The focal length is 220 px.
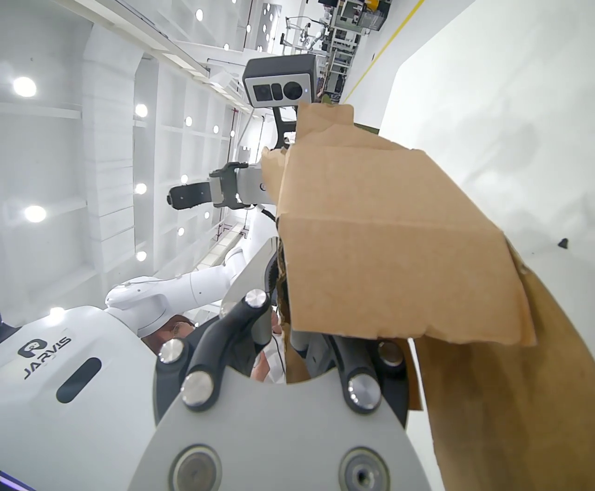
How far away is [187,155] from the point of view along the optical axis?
5.072 meters

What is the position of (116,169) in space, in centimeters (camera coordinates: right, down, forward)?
(-308.8, -111.6, 372.4)

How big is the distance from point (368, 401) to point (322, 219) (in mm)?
51

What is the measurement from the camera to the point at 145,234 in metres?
4.477

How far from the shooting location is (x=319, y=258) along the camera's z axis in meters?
0.065

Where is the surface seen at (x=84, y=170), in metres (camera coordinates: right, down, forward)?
(-3.384, -1.018, 3.378)

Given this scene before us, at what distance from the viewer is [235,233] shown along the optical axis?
6.790m

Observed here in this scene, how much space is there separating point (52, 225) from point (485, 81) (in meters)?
4.821

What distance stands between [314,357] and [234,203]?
0.628ft

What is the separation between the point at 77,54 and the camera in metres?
2.839

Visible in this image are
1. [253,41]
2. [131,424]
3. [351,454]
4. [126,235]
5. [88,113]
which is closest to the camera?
[351,454]

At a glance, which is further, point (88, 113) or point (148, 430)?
point (88, 113)

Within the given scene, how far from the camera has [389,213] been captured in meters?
0.073

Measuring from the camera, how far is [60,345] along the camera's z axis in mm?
282

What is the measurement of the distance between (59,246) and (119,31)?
11.255 ft

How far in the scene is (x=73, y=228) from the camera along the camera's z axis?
11.135 feet

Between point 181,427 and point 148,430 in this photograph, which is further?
point 148,430
